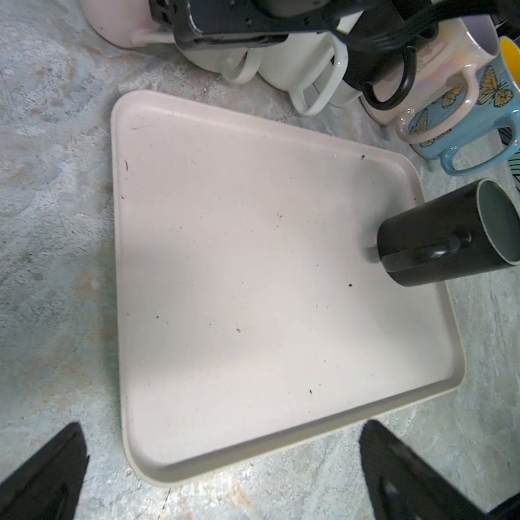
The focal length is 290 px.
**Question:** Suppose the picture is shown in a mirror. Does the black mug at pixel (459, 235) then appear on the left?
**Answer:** Yes

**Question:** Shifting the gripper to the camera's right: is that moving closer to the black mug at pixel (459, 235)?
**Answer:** Yes

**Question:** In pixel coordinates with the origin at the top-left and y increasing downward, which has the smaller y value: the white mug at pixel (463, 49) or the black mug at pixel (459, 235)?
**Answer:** The white mug

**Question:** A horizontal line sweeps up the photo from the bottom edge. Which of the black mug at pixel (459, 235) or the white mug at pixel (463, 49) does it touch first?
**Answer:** The black mug

